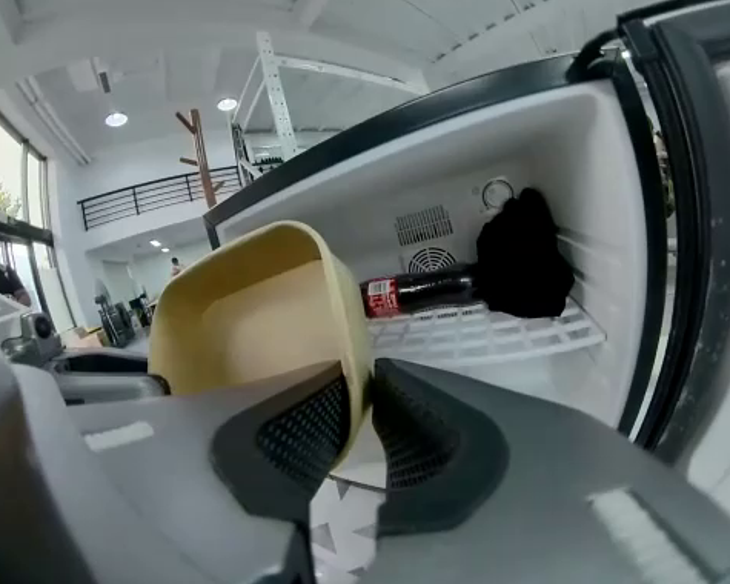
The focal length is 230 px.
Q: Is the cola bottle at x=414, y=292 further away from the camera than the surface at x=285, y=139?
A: no
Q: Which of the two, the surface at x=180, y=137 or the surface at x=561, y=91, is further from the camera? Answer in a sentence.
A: Measured from the camera, the farther of the surface at x=180, y=137 and the surface at x=561, y=91 is the surface at x=180, y=137.
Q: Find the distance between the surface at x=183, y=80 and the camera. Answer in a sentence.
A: The z-distance from the camera to the surface at x=183, y=80 is 85.4 in.
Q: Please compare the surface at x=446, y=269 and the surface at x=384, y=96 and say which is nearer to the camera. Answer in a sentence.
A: Comparing the surface at x=446, y=269 with the surface at x=384, y=96, the nearer to the camera is the surface at x=446, y=269.
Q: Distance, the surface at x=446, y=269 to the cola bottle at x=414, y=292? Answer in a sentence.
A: The Euclidean distance from the surface at x=446, y=269 to the cola bottle at x=414, y=292 measures 2.2 in.
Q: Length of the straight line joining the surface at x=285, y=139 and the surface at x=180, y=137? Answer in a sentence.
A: The surface at x=180, y=137 lies at a distance from the surface at x=285, y=139 of about 252.7 in.
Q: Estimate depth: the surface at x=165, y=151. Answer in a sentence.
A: The z-distance from the camera to the surface at x=165, y=151 is 157.6 in.
